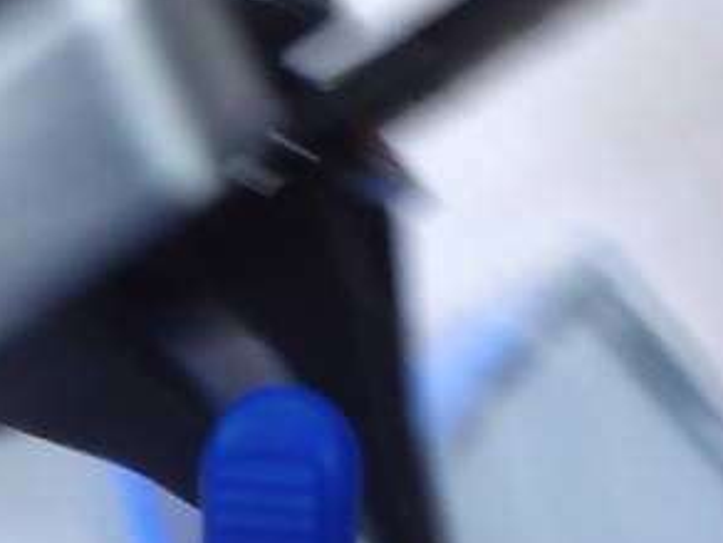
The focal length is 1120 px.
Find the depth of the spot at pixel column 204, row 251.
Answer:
17.6 cm.
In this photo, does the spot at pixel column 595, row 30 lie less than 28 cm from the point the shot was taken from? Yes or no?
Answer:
No.
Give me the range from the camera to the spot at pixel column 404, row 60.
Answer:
17.2 cm, roughly.
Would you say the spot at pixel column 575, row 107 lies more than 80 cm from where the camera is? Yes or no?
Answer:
No.
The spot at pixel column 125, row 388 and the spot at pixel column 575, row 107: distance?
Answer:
It's about 33.2 cm.
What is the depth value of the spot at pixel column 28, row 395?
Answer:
That's 17.4 cm.
